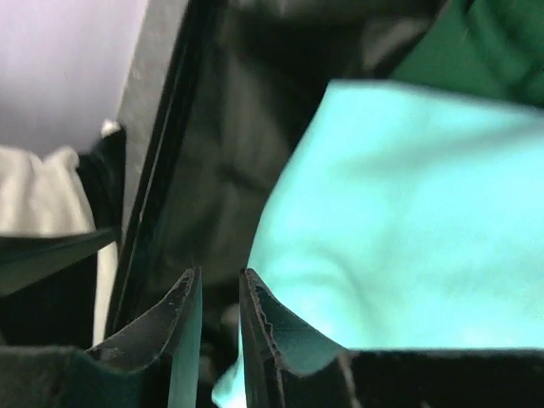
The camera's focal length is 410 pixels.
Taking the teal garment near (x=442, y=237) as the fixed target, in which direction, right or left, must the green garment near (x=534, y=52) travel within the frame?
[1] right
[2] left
2
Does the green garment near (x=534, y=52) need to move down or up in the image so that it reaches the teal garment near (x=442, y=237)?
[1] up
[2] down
2
